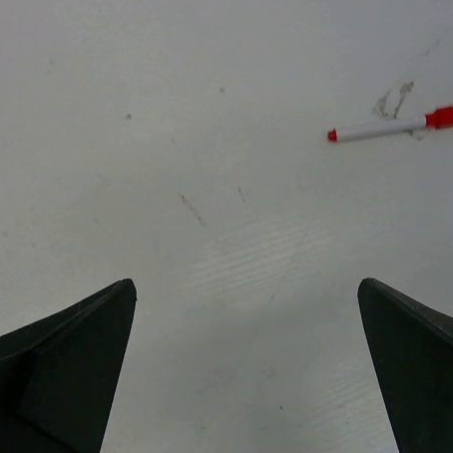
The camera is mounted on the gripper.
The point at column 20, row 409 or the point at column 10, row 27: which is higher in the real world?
The point at column 20, row 409.

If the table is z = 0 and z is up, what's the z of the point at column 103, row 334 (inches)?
6 in.

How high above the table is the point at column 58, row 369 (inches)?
7 in.

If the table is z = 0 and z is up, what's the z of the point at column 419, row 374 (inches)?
7 in.

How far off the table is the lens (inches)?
11 in.

